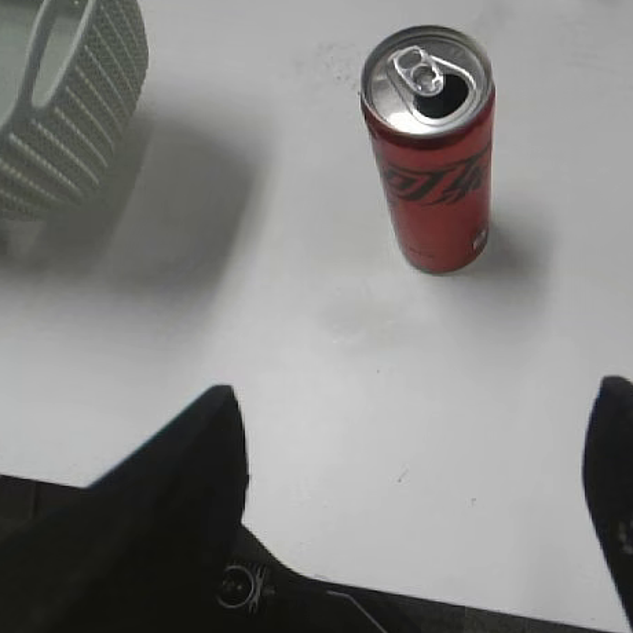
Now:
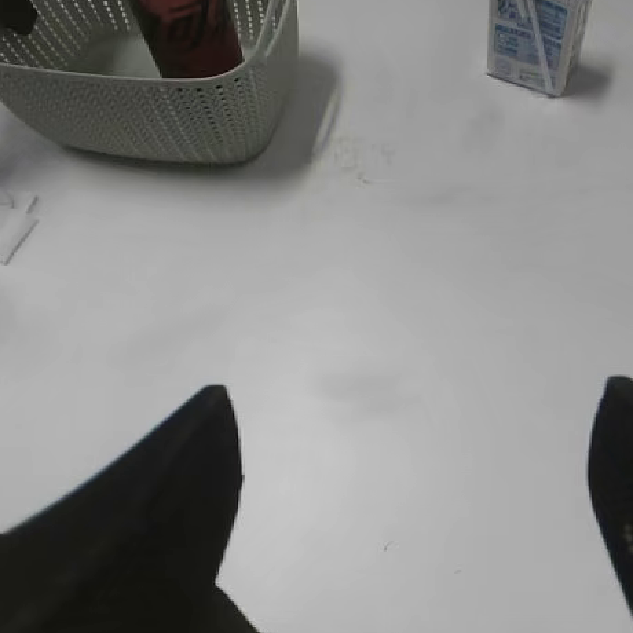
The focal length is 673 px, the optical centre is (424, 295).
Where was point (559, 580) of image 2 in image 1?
[571, 504]
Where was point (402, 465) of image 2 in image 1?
[410, 396]
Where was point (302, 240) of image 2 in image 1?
[292, 158]
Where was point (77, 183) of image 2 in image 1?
hidden
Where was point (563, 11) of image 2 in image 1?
out of view
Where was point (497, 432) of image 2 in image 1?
[506, 358]
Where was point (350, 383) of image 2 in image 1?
[352, 312]
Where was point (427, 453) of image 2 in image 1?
[435, 382]
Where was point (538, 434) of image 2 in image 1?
[549, 358]
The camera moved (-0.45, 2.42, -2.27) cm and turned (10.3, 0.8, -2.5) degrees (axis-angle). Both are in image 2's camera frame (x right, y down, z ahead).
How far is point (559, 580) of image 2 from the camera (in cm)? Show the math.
Same point in image 1: (571, 504)
Lens distortion: small
Corrected for the turn = (571, 504) rotated by (-10.3, -0.8, 2.5) degrees = (560, 652)
Parallax in y = 652 − 580 = 72 px
Pixels from centre = 652 − 295 = 357 px
Depth = (focal length × move down − pixels from centre × move ahead) / parallax = (673 × 2.42 − 357 × (-2.27)) / 72 = (1628.66 − (-810.39)) / 72 = 2439.05 / 72 = 33.9 cm
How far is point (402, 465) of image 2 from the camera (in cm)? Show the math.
Same point in image 1: (410, 396)
Lens distortion: small
Corrected for the turn = (410, 396) rotated by (-10.3, -0.8, 2.5) degrees = (392, 524)
Parallax in y = 524 − 465 = 59 px
Pixels from centre = 524 − 295 = 229 px
Depth = (focal length × move down − pixels from centre × move ahead) / parallax = (673 × 2.42 − 229 × (-2.27)) / 59 = (1628.66 − (-519.83)) / 59 = 2148.49 / 59 = 36.4 cm
